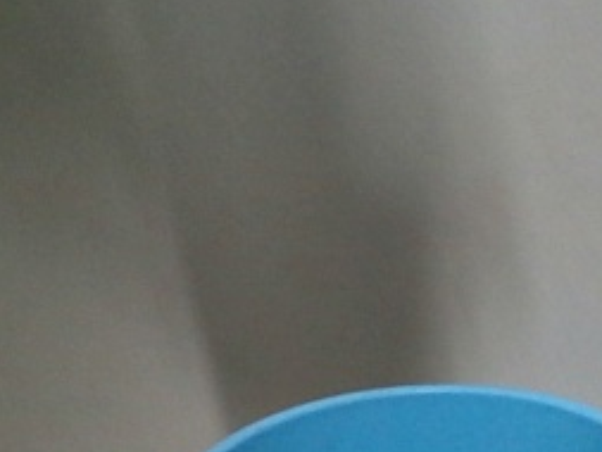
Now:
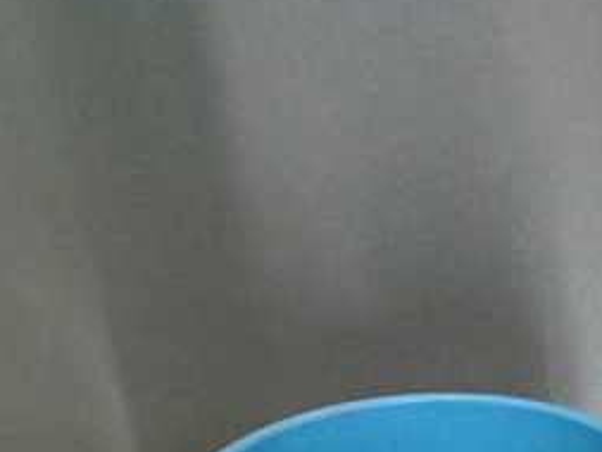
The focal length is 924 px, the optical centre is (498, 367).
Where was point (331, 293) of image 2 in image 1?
out of view
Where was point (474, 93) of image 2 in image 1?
out of view
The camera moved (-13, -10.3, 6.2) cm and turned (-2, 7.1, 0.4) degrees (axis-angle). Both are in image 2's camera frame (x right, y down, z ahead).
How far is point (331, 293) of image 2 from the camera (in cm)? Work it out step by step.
In image 1: out of view, so can't triangulate
Depth ≈ 17.6 cm
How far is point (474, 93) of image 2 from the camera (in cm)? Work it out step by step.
In image 1: out of view, so can't triangulate
Depth ≈ 17.3 cm
